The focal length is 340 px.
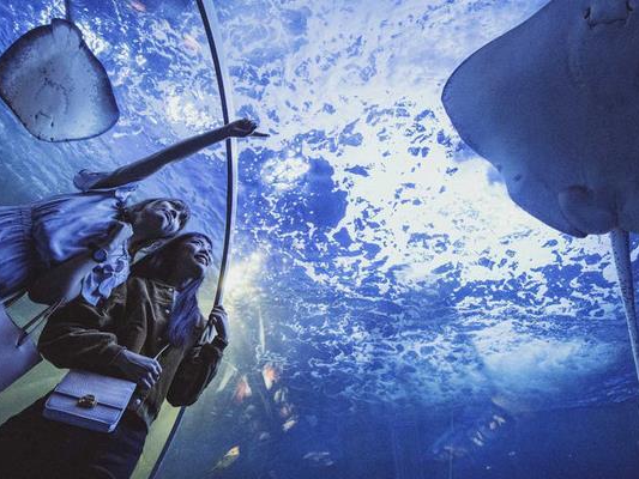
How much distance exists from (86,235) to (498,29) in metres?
4.89

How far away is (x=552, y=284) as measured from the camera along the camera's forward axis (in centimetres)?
888

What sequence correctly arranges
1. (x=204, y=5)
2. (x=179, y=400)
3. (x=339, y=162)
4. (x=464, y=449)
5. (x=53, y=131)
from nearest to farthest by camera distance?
1. (x=179, y=400)
2. (x=204, y=5)
3. (x=53, y=131)
4. (x=339, y=162)
5. (x=464, y=449)

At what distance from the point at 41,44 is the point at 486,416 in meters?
25.6

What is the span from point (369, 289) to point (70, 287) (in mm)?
8679

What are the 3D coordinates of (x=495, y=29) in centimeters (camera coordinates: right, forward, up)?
(215, 419, 257)

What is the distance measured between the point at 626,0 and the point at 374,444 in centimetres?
2829

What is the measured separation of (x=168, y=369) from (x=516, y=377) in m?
17.5

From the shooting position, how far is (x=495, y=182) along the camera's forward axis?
5.92m

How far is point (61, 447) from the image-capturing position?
1265 mm

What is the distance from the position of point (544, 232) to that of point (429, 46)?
4621mm

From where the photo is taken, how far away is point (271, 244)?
827 centimetres

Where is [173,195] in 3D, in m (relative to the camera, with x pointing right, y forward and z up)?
(-3.22, 7.42, 0.96)

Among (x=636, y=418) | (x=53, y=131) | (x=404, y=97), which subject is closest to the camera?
(x=53, y=131)

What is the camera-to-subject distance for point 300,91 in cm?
514

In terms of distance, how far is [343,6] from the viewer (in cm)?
412

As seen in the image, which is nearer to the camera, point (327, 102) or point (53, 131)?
point (53, 131)

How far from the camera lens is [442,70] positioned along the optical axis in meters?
4.66

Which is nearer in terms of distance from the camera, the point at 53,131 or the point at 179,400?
the point at 179,400

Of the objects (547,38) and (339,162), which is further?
(339,162)

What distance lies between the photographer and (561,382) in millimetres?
16003

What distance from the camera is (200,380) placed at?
200cm

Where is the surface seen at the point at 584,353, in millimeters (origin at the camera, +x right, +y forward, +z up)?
(10157, 13227, -4396)
